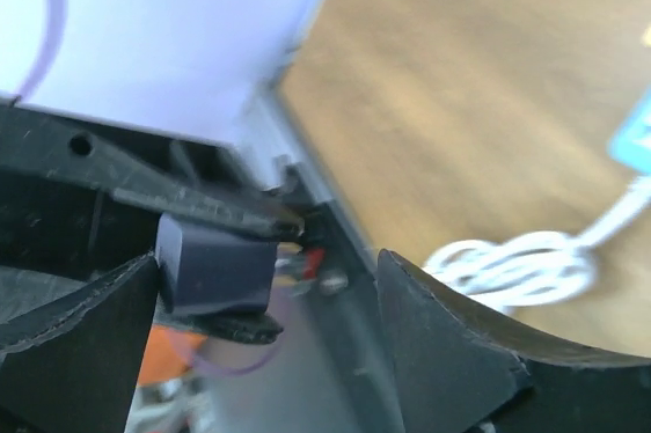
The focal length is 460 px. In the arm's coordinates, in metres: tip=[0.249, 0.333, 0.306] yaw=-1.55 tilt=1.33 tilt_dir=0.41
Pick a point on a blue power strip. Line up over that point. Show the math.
Blue power strip: pixel (629, 147)
Going straight down, the gripper lands at: (266, 262)
Gap right in the image ~ 0.025 m
Gap up in the image ~ 0.081 m
Image right, in the arm's axes = (cos(yaw), sin(yaw)) = (cos(-1.55), sin(-1.55)) = (0.021, -1.000)
Image up, in the arm's axes = (-sin(yaw), cos(yaw)) = (1.000, 0.021)
Move = gap right * image right + gap up * image up = 0.025 * (0.021, -1.000) + 0.081 * (1.000, 0.021) = (0.082, -0.023) m
Goal = tip + move = (0.249, 0.333) + (0.082, -0.023) = (0.331, 0.310) m
Length of the move = sqrt(0.082**2 + (-0.023)**2) = 0.085 m
Lined up already (within 0.02 m)? 0.085 >= 0.02, so no
